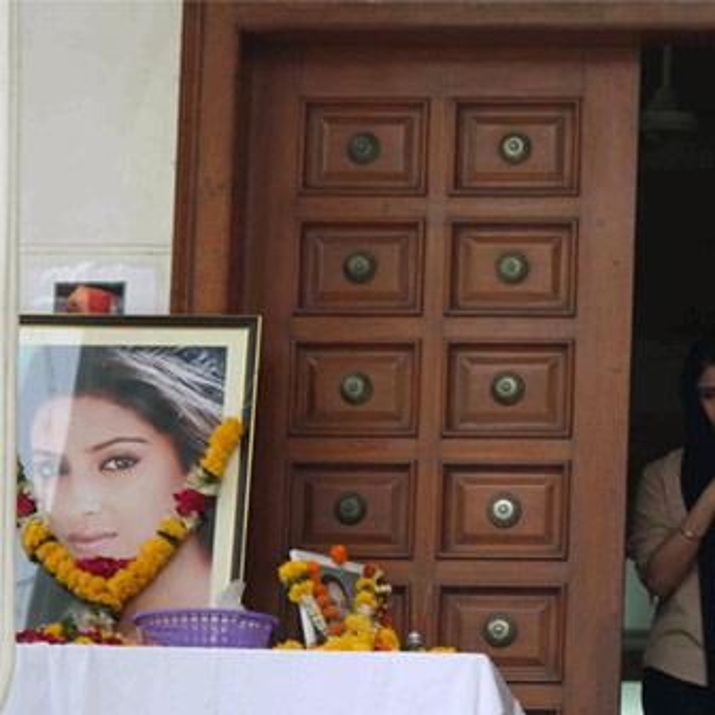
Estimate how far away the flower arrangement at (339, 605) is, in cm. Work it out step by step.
Endpoints: (283, 590), (393, 590)
True size ≈ 26.8 cm
Size in the image = 393 - 283 = 110 px
Focal length ≈ 5970 px
Distance from the camera = focal length · true size / size in the image = 5970 · 26.8 / 110 = 1454.5 cm
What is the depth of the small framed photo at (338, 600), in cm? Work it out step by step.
Endpoints: (308, 550), (308, 646)
True size ≈ 24.3 cm
Size in the image = 646 - 550 = 96 px
Distance from the camera = focal length · true size / size in the image = 5970 · 24.3 / 96 = 1511.2 cm
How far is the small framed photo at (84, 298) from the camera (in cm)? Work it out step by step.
Endpoints: (53, 297), (125, 298)
True size ≈ 18.8 cm
Size in the image = √((125 - 53)² + (298 - 297)²) = 72 px
Distance from the camera = focal length · true size / size in the image = 5970 · 18.8 / 72 = 1558.8 cm
